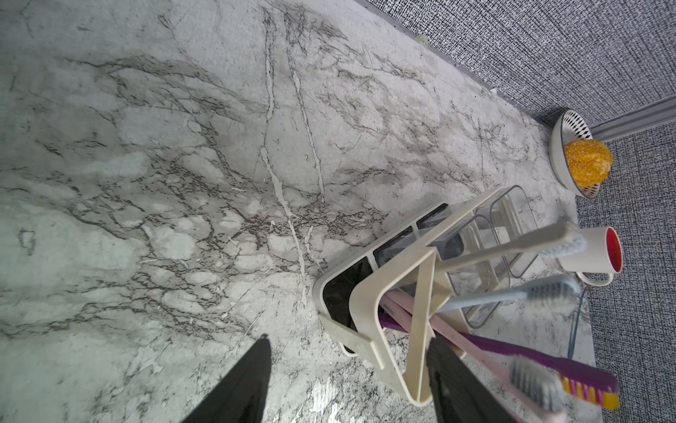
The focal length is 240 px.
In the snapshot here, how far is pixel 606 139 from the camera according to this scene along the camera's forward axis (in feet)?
1.962

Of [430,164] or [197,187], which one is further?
[430,164]

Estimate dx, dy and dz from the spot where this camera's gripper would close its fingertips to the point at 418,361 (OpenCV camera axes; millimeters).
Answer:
(48, 40, 62)

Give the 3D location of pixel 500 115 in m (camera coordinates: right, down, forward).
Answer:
(0.304, -0.185, 0.466)

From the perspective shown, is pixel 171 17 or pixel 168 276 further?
pixel 171 17

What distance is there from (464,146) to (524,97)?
0.282 meters

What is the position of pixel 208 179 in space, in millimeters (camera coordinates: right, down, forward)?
(-122, -30, 211)

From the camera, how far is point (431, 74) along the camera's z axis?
0.383 m

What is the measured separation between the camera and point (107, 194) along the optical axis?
0.581ft

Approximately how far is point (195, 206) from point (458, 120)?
1.317 ft

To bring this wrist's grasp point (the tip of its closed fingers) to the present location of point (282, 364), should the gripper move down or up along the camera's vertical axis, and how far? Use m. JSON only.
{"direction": "down", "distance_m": 0.078}

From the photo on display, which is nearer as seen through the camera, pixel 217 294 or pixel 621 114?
pixel 217 294

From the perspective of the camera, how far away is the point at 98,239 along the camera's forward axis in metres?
0.171

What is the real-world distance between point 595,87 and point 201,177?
75.3cm

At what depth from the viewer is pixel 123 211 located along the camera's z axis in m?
0.180

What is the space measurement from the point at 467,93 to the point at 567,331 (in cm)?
48.2

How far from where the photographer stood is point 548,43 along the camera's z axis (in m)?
0.420

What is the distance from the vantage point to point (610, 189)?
0.587 meters

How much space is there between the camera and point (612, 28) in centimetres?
39.3

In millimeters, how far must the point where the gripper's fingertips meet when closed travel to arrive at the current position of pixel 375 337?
63

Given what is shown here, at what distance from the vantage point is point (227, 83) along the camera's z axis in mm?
231

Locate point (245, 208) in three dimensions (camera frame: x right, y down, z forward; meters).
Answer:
(-0.094, -0.007, 0.222)

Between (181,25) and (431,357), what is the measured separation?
311 mm

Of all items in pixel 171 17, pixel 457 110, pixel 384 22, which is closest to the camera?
pixel 171 17

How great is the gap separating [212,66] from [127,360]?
239 mm

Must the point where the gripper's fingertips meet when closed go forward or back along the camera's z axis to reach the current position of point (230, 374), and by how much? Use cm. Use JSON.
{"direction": "back", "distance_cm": 2.2}

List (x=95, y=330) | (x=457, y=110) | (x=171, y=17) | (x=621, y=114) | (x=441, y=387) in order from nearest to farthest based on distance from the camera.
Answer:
(x=441, y=387) < (x=95, y=330) < (x=171, y=17) < (x=457, y=110) < (x=621, y=114)
